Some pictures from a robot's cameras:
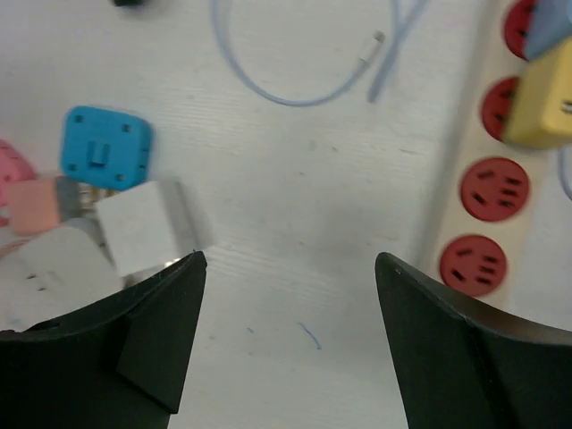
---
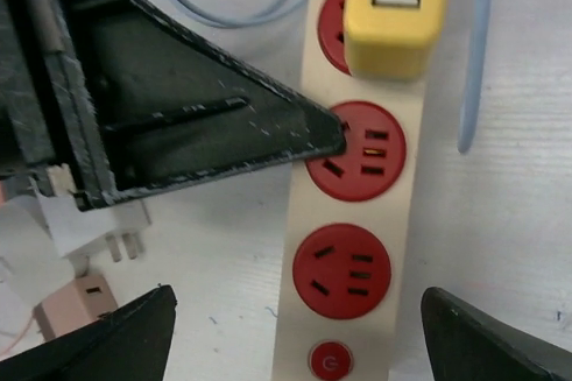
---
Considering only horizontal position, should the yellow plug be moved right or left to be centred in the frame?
left
